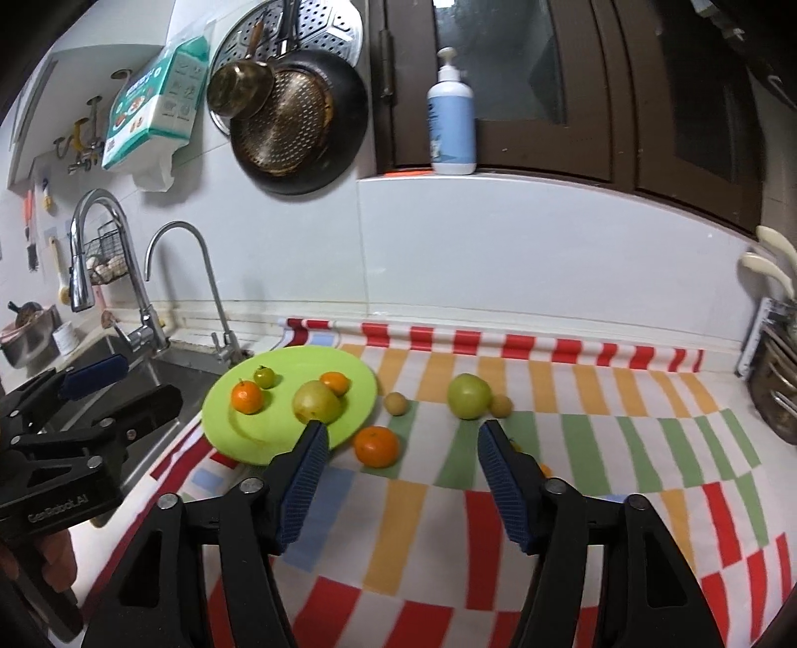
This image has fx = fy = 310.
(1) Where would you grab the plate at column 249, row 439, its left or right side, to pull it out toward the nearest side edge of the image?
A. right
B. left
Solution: B. left
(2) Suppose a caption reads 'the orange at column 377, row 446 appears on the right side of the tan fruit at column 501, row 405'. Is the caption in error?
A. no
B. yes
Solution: B. yes
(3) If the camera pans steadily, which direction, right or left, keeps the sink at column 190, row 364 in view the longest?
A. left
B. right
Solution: A. left
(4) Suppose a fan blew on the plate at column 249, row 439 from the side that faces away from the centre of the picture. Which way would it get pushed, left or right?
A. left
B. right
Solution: B. right
